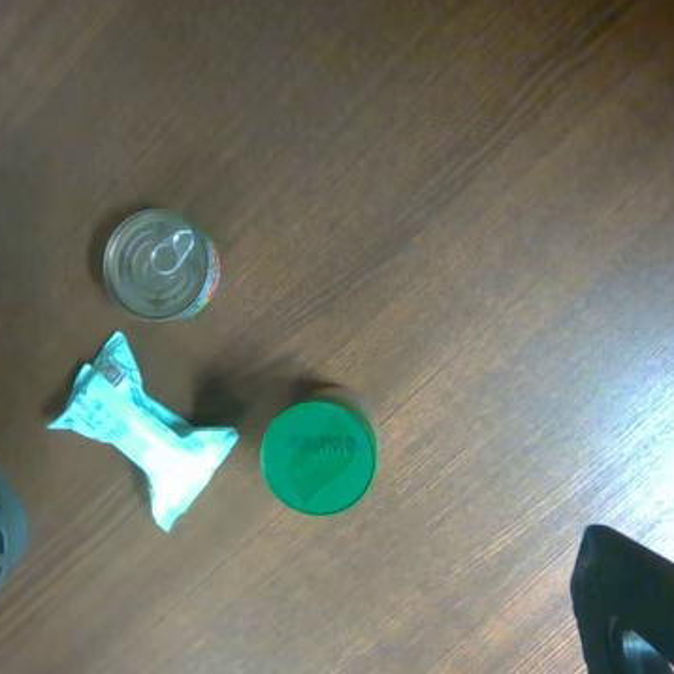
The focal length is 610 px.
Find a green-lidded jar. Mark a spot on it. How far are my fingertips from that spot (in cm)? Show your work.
Where the fingertips would meet: pixel (266, 557), depth ≈ 9.5 cm
Green-lidded jar: pixel (320, 437), depth ≈ 34.6 cm
Forward = object depth - fingertip depth = 34.6 - 9.5 = 25.1 cm
Right of the fingertips ≈ 3.0 cm
Down from the fingertips ≈ 2.4 cm
Total distance = √(forward² + right² + down²) = √(25.1² + 3.0² + 2.4²) = 25.4 cm
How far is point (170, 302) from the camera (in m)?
0.42
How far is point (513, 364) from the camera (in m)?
0.40
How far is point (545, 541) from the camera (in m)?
0.40
